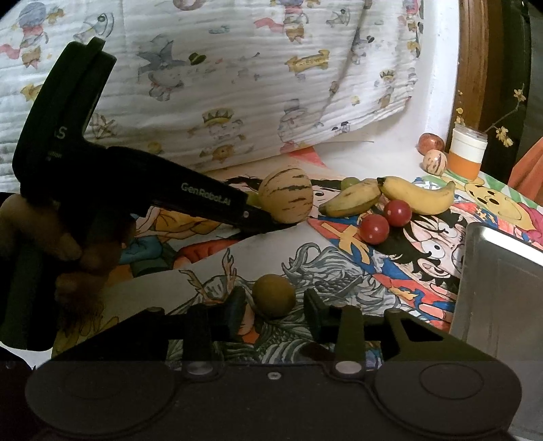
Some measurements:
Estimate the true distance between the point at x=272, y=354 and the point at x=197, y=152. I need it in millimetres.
Around 233 mm.

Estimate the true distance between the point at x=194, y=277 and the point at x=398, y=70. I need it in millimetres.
Around 472 mm.

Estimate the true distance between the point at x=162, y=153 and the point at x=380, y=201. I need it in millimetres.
Around 265 mm.

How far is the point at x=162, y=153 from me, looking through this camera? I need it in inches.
I'd estimate 10.1 in.

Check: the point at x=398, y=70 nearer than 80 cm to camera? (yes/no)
Yes.

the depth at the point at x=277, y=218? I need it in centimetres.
The point at x=277, y=218 sits about 23.3 cm away.

